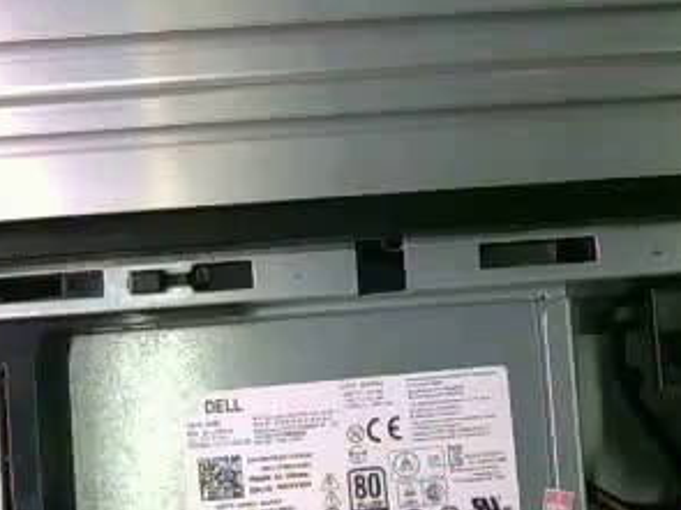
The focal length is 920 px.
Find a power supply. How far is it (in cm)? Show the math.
Pixel: (303, 485)
Opposite edges: (72, 493), (578, 454)
Size in the image = √((578 − 72)² + (493 − 454)²) = 508 px
Real size ≈ 11.9 cm
Depth = focal length × real size / size in the image = 920 × 11.9 / 508 = 21.6 cm
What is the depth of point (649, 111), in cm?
38.3
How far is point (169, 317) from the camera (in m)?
0.212
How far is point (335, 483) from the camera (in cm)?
21.5
